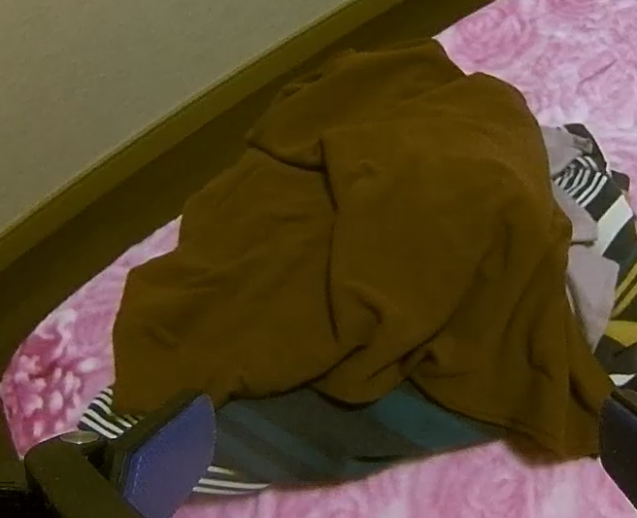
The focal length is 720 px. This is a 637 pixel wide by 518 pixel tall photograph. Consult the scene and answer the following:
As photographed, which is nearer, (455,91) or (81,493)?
(81,493)

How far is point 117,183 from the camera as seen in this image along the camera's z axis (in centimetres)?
159.1

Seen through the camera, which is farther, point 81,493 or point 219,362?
point 219,362

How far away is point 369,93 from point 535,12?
23.9 centimetres

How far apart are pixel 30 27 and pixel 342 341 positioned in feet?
3.520

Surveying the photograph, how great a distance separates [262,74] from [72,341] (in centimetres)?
113.3

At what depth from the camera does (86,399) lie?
1.822 feet

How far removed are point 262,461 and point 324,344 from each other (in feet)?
0.295

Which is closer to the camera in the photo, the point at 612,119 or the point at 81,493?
the point at 81,493

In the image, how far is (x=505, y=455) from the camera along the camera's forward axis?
0.465 meters

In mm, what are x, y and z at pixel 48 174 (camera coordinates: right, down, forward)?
(-576, -173, 1460)

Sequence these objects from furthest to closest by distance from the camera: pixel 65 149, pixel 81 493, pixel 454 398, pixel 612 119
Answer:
pixel 65 149 > pixel 612 119 > pixel 454 398 > pixel 81 493

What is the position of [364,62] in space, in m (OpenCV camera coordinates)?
(0.039, -0.169, 0.611)

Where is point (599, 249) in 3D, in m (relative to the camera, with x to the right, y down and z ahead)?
(0.197, -0.006, 0.482)

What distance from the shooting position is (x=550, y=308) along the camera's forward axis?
0.452m

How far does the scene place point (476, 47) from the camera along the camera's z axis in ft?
2.286

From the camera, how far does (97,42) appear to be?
1347 millimetres

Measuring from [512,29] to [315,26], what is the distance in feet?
3.205

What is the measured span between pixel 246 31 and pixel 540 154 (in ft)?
3.695

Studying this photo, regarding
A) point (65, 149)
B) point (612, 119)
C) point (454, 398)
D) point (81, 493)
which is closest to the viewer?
point (81, 493)

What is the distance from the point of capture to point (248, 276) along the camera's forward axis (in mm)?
531

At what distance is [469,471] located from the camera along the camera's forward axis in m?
0.464

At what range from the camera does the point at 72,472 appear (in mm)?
88
